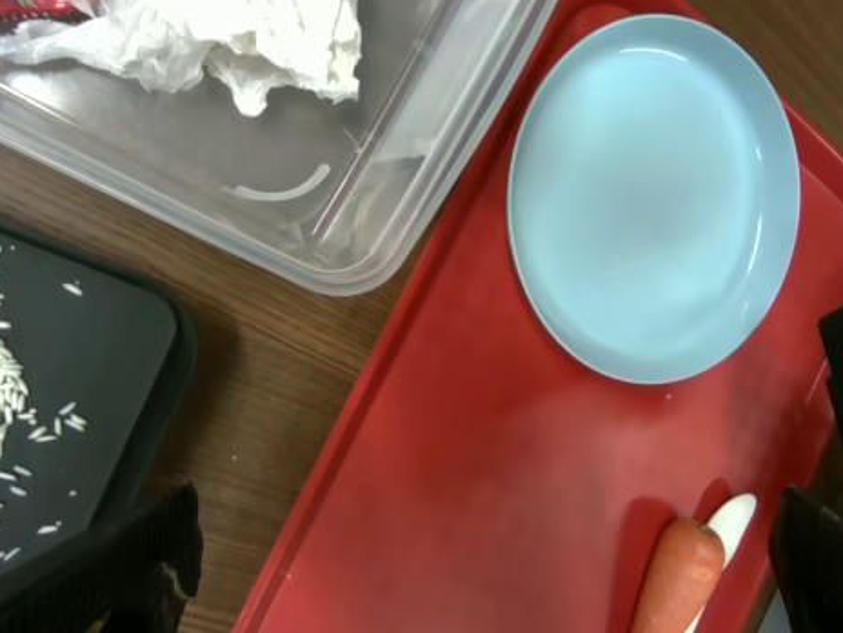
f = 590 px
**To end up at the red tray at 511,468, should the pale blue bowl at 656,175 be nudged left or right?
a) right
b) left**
b

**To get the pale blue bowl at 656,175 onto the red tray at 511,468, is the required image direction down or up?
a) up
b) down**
b

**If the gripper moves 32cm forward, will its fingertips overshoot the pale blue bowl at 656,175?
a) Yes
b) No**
a

